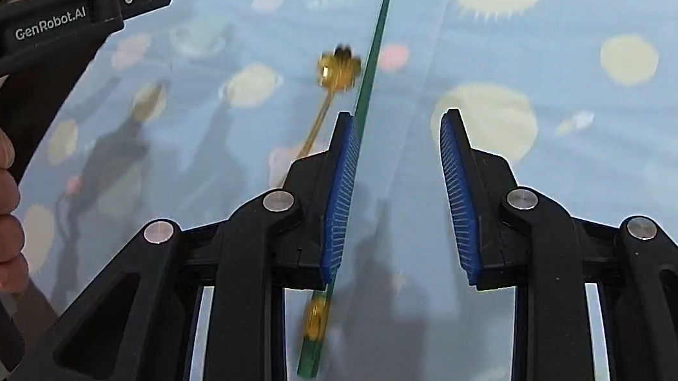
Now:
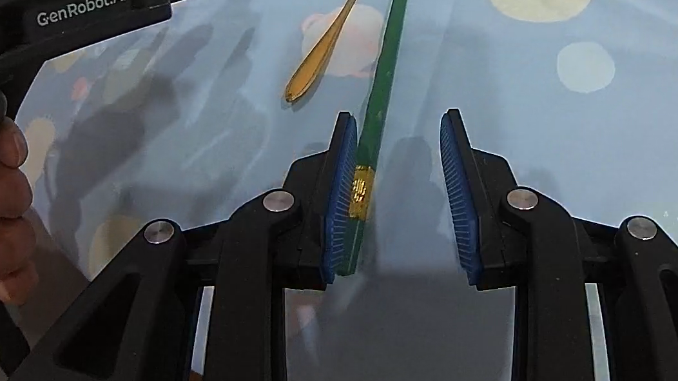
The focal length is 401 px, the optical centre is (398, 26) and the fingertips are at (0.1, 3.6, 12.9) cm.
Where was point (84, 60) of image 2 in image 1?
[76, 155]
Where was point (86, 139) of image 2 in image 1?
[83, 238]
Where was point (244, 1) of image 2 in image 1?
[218, 127]
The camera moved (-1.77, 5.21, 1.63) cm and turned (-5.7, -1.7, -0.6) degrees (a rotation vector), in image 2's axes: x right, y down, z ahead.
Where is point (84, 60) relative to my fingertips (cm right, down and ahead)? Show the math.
Match in image 1: (76, 155)
Lens distortion: too large to triangulate
Depth by eye ≈ 22.6 cm
Right of the camera ≈ -23.0 cm
Down from the camera ≈ 2.5 cm
Offset = (right, down, depth) − fingertips = (-23.0, 2.5, 22.6) − (0.1, 3.6, 12.9) = (-23.1, -1.1, 9.7) cm
Between the fingers? no
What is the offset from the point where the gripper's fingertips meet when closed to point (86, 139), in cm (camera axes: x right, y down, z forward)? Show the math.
Match in image 1: (83, 238)
Lens distortion: too large to triangulate
Depth by eye ≈ 17.9 cm
Right of the camera ≈ -18.7 cm
Down from the camera ≈ 6.8 cm
Offset = (right, down, depth) − fingertips = (-18.7, 6.8, 17.9) − (0.1, 3.6, 12.9) = (-18.8, 3.2, 5.0) cm
Between the fingers? no
